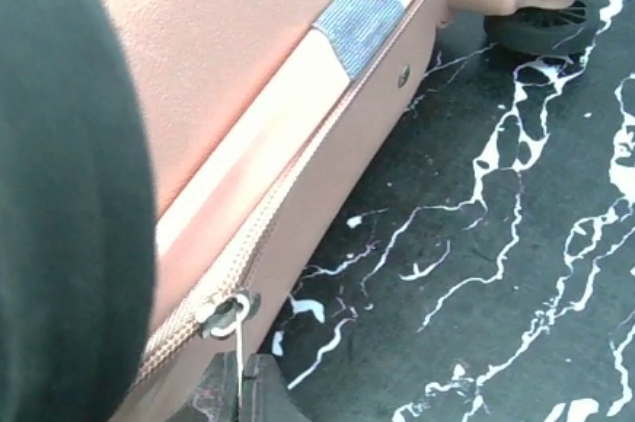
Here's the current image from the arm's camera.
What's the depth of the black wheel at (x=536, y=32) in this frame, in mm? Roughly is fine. 296 mm.
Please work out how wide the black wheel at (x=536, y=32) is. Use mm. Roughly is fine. 23 mm.
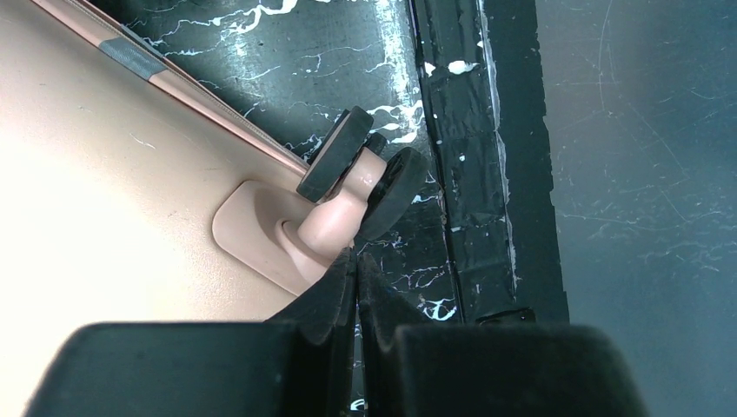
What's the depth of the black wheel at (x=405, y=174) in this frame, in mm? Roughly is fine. 175 mm.
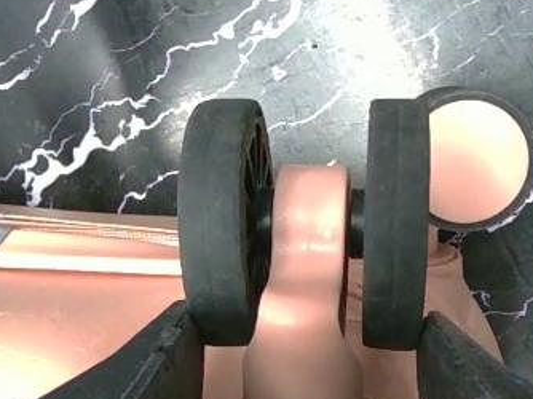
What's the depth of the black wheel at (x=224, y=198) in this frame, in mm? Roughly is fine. 129 mm.
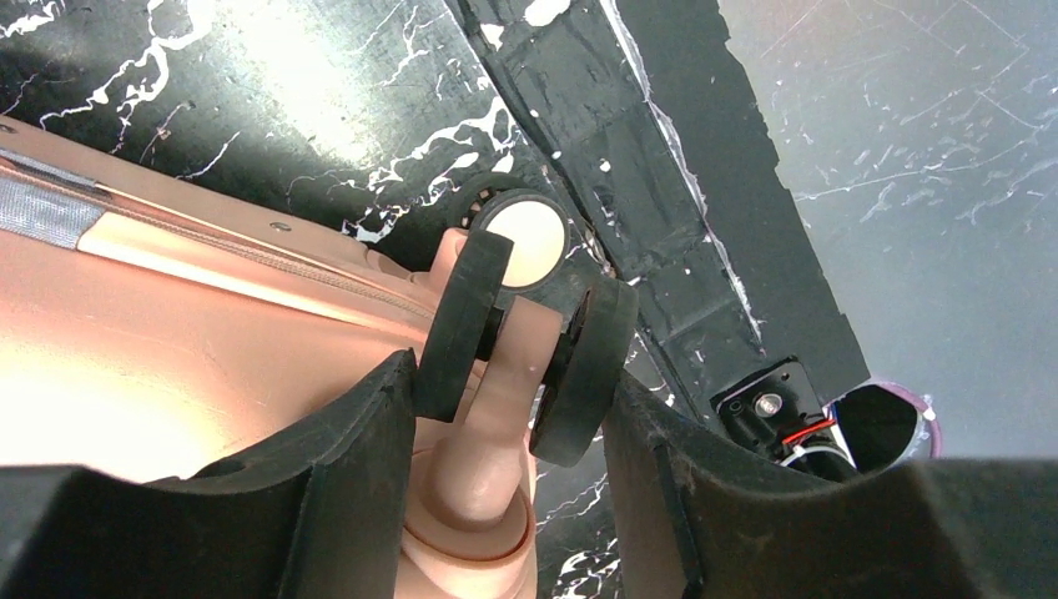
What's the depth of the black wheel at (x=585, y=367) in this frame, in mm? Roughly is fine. 127 mm.
